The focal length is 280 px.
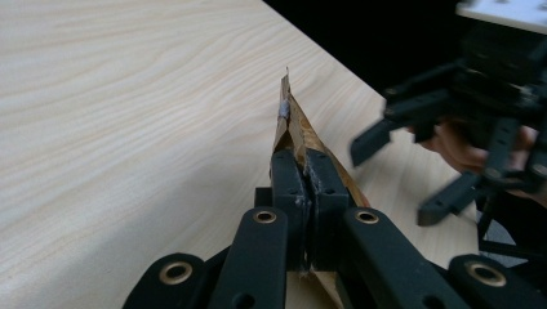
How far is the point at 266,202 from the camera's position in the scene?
0.090m

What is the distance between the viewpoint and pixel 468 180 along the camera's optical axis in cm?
16.7

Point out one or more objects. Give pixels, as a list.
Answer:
- gold bag (292, 122)

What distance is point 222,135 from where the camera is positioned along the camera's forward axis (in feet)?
0.759

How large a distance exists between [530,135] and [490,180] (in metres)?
0.058

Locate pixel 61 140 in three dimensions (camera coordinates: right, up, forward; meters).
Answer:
(-0.130, 0.008, 0.170)

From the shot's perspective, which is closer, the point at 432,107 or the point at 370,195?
the point at 432,107

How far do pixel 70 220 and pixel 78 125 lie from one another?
6.7 centimetres

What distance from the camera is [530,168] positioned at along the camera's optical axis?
0.522ft

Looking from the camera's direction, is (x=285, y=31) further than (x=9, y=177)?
Yes

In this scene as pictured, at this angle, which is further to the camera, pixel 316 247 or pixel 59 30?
pixel 59 30

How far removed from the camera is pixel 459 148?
0.213 metres

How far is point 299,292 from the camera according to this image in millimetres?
180

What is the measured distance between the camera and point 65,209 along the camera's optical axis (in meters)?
0.149

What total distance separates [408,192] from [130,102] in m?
0.282

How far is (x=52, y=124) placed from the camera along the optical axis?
17.4 cm

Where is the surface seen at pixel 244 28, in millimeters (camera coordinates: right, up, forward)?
(-38, 162, 359)

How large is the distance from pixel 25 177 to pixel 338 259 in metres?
0.169
